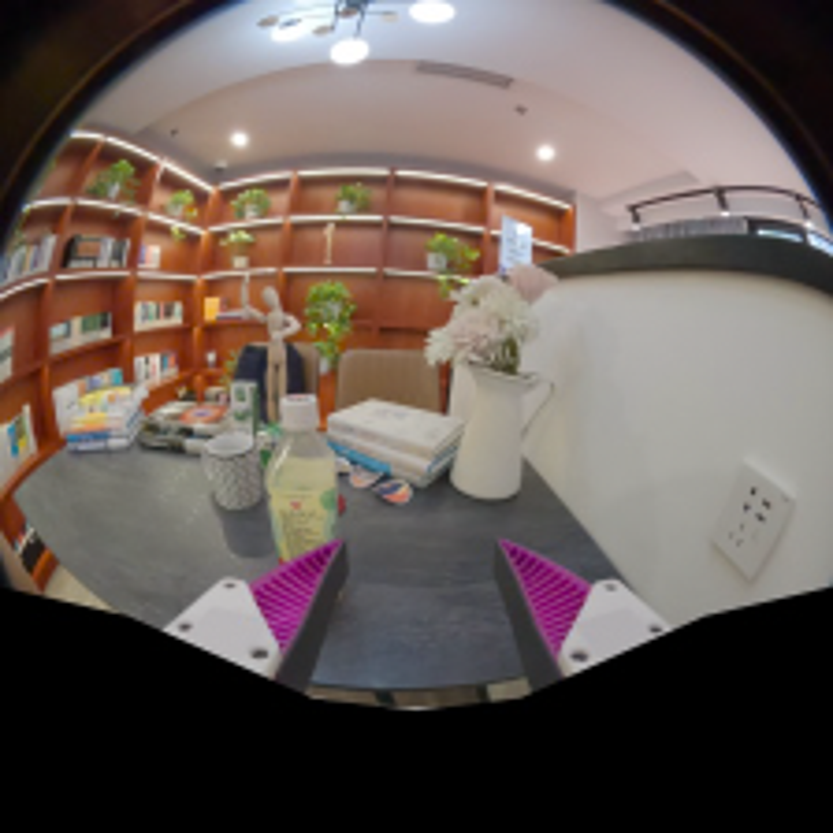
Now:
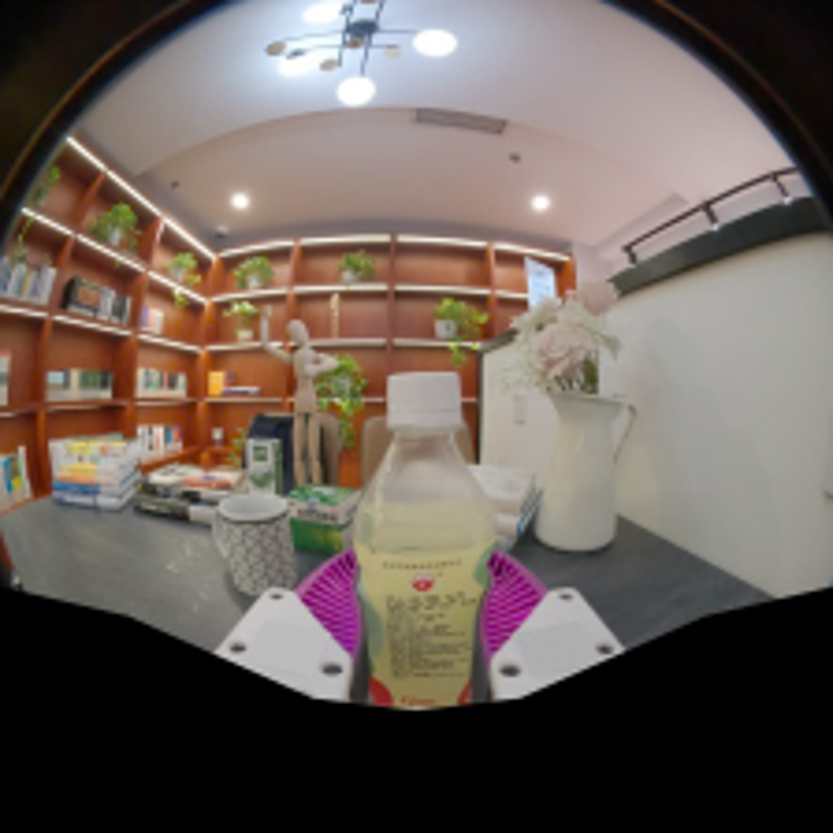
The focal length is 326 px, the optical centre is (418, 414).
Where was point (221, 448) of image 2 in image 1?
[214, 369]
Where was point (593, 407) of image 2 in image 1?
[501, 383]
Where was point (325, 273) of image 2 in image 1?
[322, 203]
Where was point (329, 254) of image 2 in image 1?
[326, 185]
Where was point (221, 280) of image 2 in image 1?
[218, 211]
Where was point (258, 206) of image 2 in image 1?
[256, 143]
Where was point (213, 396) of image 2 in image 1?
[209, 320]
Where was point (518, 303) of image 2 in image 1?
hidden
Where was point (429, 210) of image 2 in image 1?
[430, 147]
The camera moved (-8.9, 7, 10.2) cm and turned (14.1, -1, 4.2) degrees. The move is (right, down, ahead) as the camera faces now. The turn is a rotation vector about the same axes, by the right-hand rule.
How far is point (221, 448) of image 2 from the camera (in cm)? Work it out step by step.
Same point in image 1: (214, 369)
Lens distortion: too large to triangulate
Depth by eye: about 241.5 cm
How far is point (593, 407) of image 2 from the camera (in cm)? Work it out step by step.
Same point in image 1: (501, 383)
Lens distortion: too large to triangulate
Depth by eye: about 37.4 cm
